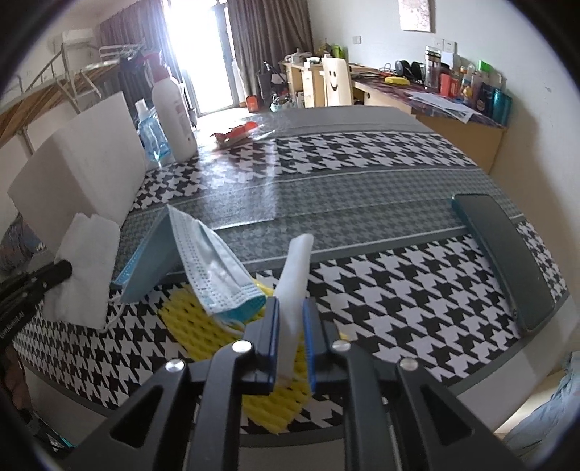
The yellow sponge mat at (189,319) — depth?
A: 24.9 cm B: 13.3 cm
B
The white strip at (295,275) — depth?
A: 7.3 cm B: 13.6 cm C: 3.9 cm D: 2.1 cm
B
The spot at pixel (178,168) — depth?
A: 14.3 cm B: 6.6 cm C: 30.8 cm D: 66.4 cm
C
